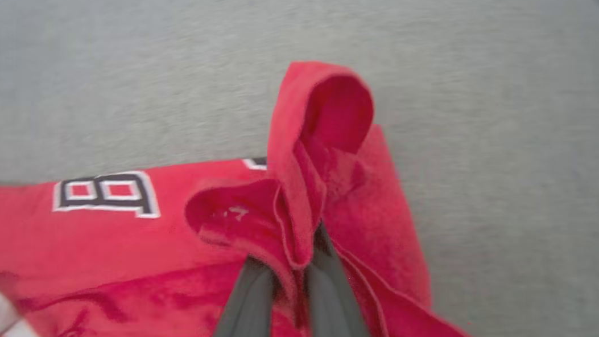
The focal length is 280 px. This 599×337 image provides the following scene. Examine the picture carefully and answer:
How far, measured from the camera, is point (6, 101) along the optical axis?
227mm

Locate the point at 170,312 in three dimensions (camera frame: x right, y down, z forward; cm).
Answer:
(-6.7, 7.5, 14.2)

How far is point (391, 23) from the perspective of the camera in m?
0.195

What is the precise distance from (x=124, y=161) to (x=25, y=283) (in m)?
0.089

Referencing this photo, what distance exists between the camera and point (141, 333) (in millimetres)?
139

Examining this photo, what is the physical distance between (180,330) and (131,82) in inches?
7.19

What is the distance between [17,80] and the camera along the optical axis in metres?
0.234

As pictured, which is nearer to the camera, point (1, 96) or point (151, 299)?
point (151, 299)

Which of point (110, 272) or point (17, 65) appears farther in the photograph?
point (17, 65)

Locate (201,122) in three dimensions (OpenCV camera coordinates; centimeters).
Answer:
(-6.9, -3.2, 19.0)

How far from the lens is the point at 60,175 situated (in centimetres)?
19.4

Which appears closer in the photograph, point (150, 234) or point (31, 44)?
point (150, 234)

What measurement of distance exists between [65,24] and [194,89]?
180 mm

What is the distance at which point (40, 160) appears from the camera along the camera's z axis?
20.0 centimetres

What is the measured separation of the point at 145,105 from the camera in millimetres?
202

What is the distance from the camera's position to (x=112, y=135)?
19.7 centimetres

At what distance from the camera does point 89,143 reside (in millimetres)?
198

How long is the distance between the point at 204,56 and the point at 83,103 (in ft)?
0.348

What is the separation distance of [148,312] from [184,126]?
4.59 inches

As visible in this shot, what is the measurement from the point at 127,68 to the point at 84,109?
47mm

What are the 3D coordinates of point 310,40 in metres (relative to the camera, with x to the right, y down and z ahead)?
(0.008, -0.093, 0.202)
